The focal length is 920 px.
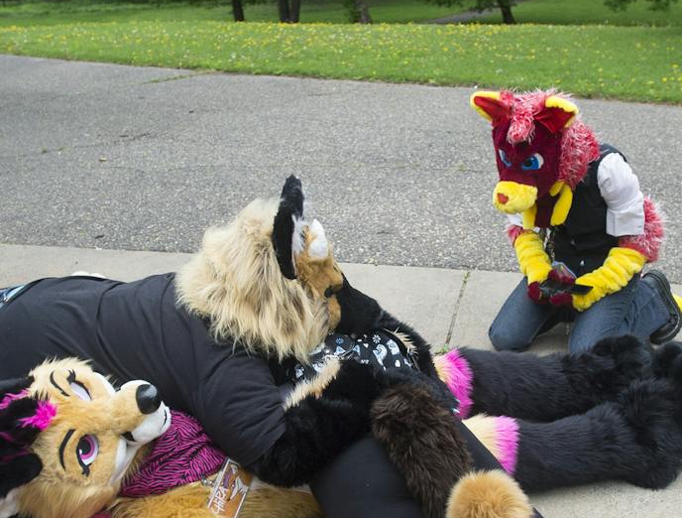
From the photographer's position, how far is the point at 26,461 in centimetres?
206

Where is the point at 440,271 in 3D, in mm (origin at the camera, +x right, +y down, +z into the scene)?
(541, 74, 5087)

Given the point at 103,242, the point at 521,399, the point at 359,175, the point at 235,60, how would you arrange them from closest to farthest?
the point at 521,399 → the point at 103,242 → the point at 359,175 → the point at 235,60

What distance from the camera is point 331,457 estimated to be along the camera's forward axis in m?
2.30

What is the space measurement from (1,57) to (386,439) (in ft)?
50.9

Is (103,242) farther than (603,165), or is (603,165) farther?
(103,242)

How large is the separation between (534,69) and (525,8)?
27.2 metres

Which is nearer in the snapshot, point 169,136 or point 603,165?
point 603,165

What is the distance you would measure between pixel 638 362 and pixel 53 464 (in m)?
2.04

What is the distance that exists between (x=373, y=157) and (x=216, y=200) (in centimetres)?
170

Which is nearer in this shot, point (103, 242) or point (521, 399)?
point (521, 399)

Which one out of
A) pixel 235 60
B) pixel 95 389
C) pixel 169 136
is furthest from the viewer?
pixel 235 60

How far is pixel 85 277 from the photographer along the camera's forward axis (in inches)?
111

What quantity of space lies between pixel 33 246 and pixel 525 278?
3.18m

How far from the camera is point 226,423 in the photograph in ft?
7.68

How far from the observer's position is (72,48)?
16.3 metres

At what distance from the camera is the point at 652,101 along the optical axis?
1003 centimetres

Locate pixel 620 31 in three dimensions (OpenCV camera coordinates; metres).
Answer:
(5.36, -4.34, 18.60)

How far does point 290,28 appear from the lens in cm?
1928

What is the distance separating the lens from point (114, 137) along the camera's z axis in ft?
29.3

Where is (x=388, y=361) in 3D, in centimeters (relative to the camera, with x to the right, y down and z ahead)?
(14, 31, 280)

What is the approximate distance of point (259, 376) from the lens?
2.40 metres

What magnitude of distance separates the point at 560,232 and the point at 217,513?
2.06 meters
